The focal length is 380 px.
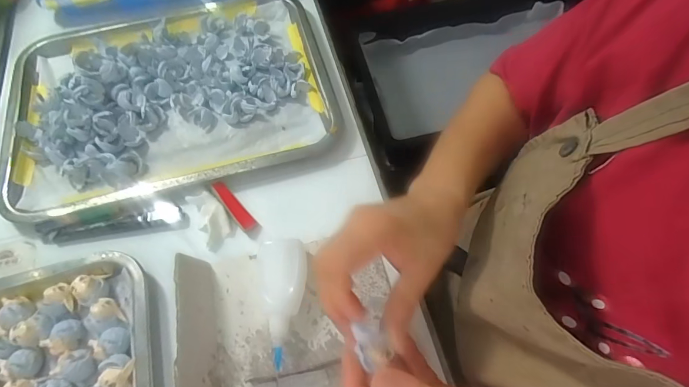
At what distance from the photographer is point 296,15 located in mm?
485

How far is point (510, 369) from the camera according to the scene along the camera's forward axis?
25.3 cm

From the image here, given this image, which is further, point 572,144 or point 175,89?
point 175,89

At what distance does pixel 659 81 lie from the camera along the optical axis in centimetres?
19.9

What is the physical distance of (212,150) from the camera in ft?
1.338

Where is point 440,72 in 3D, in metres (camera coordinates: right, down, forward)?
(0.214, -0.270, 0.845)

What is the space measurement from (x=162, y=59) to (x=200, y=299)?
0.297 m

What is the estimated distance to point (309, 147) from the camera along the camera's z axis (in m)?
0.396

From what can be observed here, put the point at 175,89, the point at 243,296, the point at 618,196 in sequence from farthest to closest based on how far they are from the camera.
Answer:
the point at 175,89 > the point at 243,296 > the point at 618,196

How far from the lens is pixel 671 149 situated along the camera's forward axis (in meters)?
0.195

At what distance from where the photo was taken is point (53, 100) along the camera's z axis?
410mm

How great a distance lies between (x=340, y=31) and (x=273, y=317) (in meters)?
0.590

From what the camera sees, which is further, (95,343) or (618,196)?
(95,343)

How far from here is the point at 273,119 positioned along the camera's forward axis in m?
0.427

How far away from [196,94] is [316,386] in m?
0.330

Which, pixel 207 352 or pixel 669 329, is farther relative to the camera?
pixel 207 352

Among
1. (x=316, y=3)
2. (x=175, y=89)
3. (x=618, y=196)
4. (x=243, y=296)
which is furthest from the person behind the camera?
(x=316, y=3)

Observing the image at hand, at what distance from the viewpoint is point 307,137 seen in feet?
1.366

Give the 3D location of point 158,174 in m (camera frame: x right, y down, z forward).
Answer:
(-0.195, -0.020, 0.396)

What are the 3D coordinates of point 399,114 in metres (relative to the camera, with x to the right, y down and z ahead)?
(0.116, -0.165, 0.798)

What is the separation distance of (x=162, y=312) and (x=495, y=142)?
1.107 ft

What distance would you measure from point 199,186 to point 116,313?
13.4 cm

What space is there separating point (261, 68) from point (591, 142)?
1.151ft
